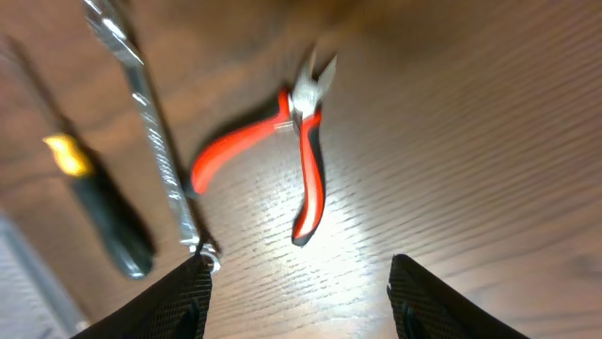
[request] Tell me the distance from the camera to the red-handled pliers at (308, 174). Tell me briefly.
[reply] Estimated at 17.6cm.
[request] How far is the red-handled pliers at (308, 174) to the spot at pixel (268, 98)? Answer in a sentence.
[reply] My estimate is 4.8cm.
[request] Estimate the camera's range to the spot at pixel (419, 145). Answer in a sentence.
[reply] The spot at pixel (419, 145) sits about 16.7cm away.
[request] How far does the spot at pixel (411, 94) lie from the point of view of this shot? Tell me briefly.
[reply] 15.7cm from the camera.
[request] does the camera sit more than 10cm from the spot at pixel (341, 281)
[reply] yes
[request] Hey, which is nearer the camera, the spot at pixel (203, 270) or the spot at pixel (162, 83)? Answer in a sentence.
[reply] The nearer one is the spot at pixel (203, 270).
